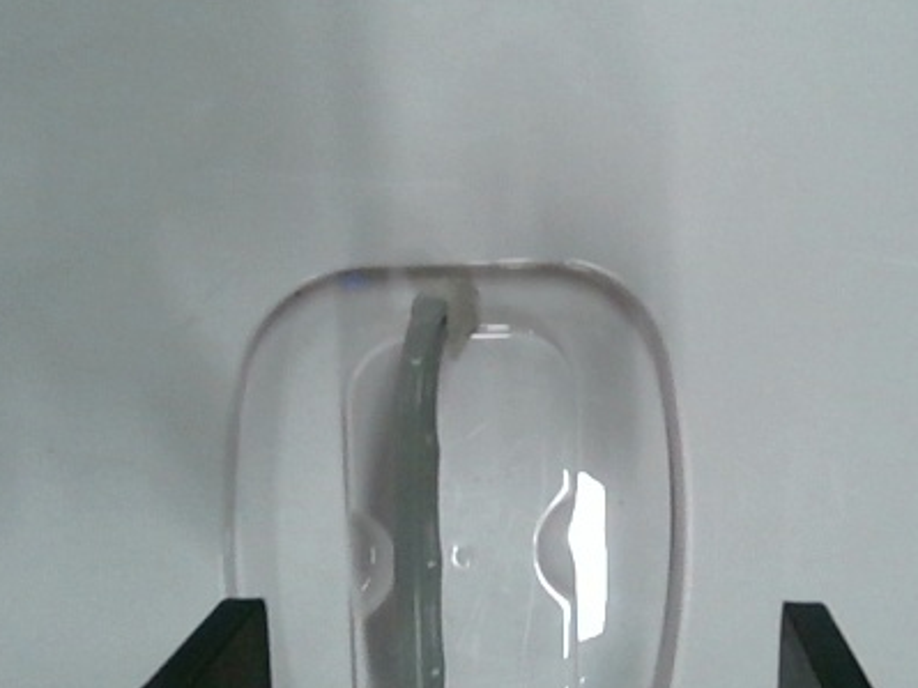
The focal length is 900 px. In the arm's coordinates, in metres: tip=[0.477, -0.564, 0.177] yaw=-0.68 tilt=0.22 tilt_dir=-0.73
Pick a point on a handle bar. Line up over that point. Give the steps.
Handle bar: at (412, 534)
Where the gripper would land: (496, 574)
Error right in the picture: about -0.018 m
Error up in the picture: about 0.011 m
Picture right, in the arm's axes = (cos(yaw), sin(yaw)) = (cos(-0.68), sin(-0.68)) = (0.778, -0.629)
Picture up, in the arm's axes = (-sin(yaw), cos(yaw)) = (0.629, 0.778)
Move = error right * picture right + error up * picture up = -0.018 * (0.778, -0.629) + 0.011 * (0.629, 0.778) = (-0.007, 0.020) m
Goal = tip + move = (0.477, -0.564) + (-0.007, 0.020) = (0.470, -0.544) m
Length of the move = sqrt((-0.007)^2 + 0.020^2) = 0.021 m
Lined up before the move (within 0.02 m)? 0.021 >= 0.02, so no
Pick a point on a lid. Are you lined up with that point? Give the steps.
Lid: at (136, 171)
Where the gripper would land: (496, 574)
Error right in the picture: about -0.069 m
Error up in the picture: about 0.091 m
Picture right, in the arm's axes = (cos(yaw), sin(yaw)) = (cos(-0.68), sin(-0.68)) = (0.778, -0.629)
Picture up, in the arm's axes = (-sin(yaw), cos(yaw)) = (0.629, 0.778)
Move = error right * picture right + error up * picture up = -0.069 * (0.778, -0.629) + 0.091 * (0.629, 0.778) = (0.004, 0.114) m
Goal = tip + move = (0.477, -0.564) + (0.004, 0.114) = (0.481, -0.450) m
Length of the move = sqrt(0.004^2 + 0.114^2) = 0.114 m
Lined up (within 0.02 m)? 0.114 >= 0.02, so no
